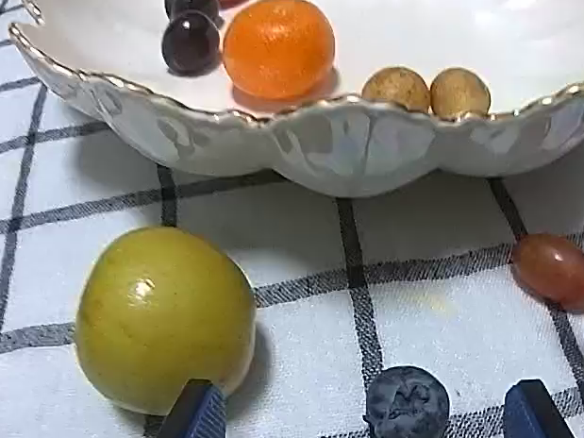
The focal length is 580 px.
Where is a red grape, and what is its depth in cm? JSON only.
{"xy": [557, 271], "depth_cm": 16.5}
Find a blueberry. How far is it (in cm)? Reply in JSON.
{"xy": [406, 410], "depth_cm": 13.7}
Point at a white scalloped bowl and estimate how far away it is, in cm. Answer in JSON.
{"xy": [559, 129], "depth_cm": 15.0}
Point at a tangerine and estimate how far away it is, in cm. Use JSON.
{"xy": [278, 60], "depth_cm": 20.8}
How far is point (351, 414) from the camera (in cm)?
15.0
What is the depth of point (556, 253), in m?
0.167
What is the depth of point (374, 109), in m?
0.124
